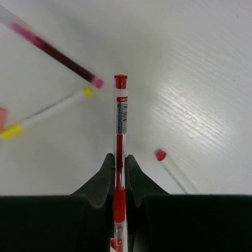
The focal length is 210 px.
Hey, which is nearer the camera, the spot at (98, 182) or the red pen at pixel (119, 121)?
Should be the spot at (98, 182).
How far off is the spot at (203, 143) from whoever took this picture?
The camera is 23.3 cm from the spot at (203, 143).
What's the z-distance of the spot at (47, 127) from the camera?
The depth is 24.2 cm.
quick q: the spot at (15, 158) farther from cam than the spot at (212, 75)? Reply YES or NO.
YES.
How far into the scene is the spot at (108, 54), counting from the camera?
I'd estimate 21.9 cm.
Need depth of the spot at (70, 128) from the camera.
It's 24.0 cm away.
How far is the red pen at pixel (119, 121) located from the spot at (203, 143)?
That's roughly 13.7 cm.
